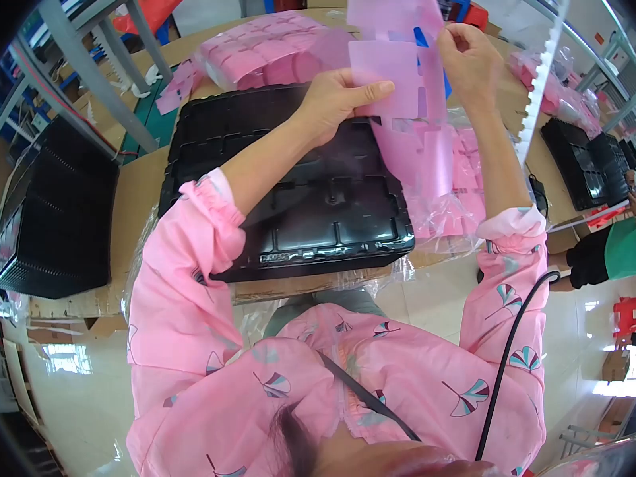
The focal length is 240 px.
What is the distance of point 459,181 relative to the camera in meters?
0.44

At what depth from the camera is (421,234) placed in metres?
0.35

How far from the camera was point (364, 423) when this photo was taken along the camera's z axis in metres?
0.16

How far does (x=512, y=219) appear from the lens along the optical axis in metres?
0.19

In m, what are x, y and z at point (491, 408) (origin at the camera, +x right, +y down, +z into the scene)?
(0.139, 0.139, 0.123)

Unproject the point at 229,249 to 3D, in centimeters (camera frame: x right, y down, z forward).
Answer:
(-9.1, 1.1, 24.0)

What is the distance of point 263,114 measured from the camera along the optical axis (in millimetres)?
393

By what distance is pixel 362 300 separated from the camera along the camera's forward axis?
0.60 meters

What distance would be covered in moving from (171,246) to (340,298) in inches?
18.42

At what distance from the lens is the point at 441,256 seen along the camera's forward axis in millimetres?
445

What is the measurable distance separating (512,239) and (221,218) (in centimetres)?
30.7

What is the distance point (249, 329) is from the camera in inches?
43.62

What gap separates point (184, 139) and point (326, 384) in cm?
43.1

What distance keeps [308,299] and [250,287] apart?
0.776ft

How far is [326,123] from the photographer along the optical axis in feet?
0.73

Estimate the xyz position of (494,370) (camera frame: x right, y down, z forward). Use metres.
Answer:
(0.160, 0.122, 0.154)

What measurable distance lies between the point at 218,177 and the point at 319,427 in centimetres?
24.2
